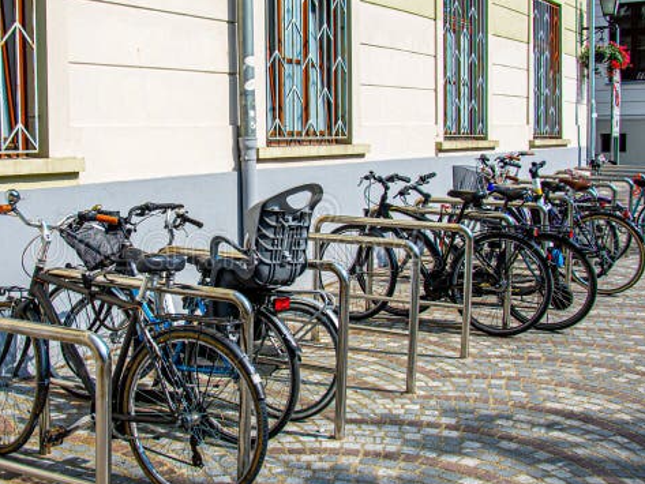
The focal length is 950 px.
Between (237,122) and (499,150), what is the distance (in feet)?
21.2

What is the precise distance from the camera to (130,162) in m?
5.92

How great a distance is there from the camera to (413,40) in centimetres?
989

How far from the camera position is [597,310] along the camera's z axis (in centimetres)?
764

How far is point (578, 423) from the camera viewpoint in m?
4.72

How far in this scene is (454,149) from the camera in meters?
11.0

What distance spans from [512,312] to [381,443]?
8.58 ft

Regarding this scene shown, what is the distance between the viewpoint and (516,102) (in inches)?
526

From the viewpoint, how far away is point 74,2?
543cm

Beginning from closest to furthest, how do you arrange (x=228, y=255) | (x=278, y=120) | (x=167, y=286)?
1. (x=167, y=286)
2. (x=228, y=255)
3. (x=278, y=120)

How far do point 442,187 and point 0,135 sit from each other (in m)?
6.31

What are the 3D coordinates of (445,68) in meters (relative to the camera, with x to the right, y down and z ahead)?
(1.39, -1.97, 10.97)

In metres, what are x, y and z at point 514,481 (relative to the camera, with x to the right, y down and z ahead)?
(0.77, 0.96, 3.91)

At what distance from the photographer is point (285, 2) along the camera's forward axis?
25.8ft

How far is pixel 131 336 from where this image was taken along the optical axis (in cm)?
357

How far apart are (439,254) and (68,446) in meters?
3.22

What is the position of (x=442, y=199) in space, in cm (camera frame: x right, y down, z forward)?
(92, -33, 746)

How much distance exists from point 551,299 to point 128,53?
10.7 ft

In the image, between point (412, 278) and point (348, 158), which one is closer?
point (412, 278)

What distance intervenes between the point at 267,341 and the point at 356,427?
2.30 ft

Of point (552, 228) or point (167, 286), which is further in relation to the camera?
point (552, 228)

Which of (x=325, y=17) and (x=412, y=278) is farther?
(x=325, y=17)

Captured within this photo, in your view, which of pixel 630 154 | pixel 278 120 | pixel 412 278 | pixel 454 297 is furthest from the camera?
pixel 630 154
